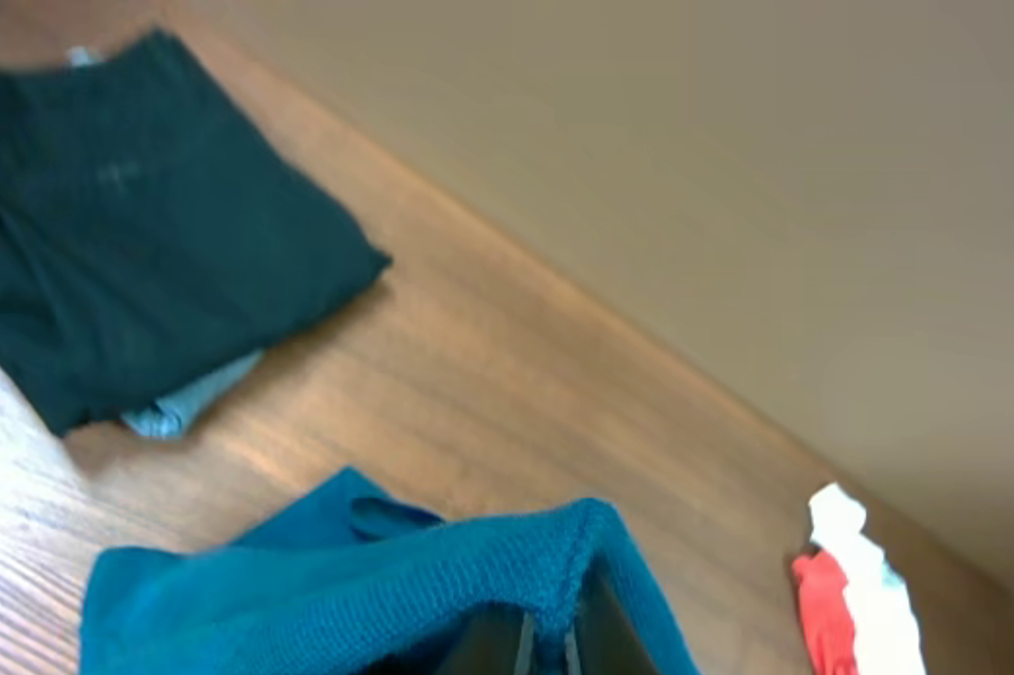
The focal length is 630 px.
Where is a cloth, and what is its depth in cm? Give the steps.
Location: (141, 249)
Endpoints: (20, 72), (229, 360)
Size in pixels = sqrt((229 - 20)^2 + (360 - 72)^2) = 356 px
Physical size ≈ 27.2 cm
Distance = focal length * physical size / size in pixels = 630 * 27.2 / 356 = 48.1 cm
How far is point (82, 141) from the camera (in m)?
0.482
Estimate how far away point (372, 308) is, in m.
0.628
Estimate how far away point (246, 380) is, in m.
0.539
